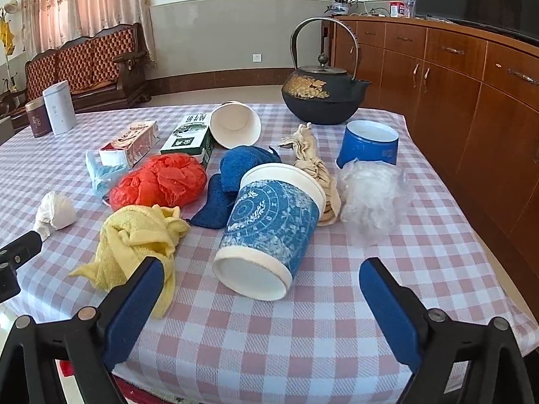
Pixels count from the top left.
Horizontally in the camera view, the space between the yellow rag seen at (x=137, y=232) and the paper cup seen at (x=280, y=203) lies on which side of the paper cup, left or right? left
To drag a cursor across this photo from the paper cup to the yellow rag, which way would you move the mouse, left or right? left
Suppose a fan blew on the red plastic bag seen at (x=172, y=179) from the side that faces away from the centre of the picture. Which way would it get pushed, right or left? right
